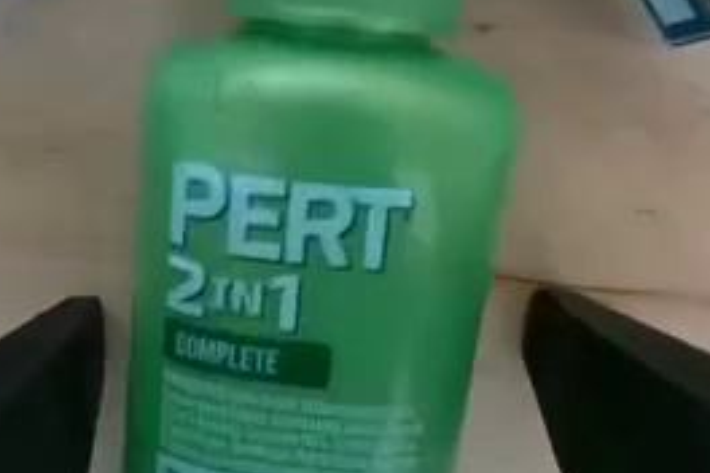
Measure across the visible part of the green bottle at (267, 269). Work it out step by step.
Real size ≈ 3.2 cm
Edge pixels: (139, 261), (490, 284)
Apparent size = sqrt((490 - 139)^2 + (284 - 261)^2) = 352 px
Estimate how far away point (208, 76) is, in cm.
7.4
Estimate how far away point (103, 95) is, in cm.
9.2
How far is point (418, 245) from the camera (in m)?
0.074
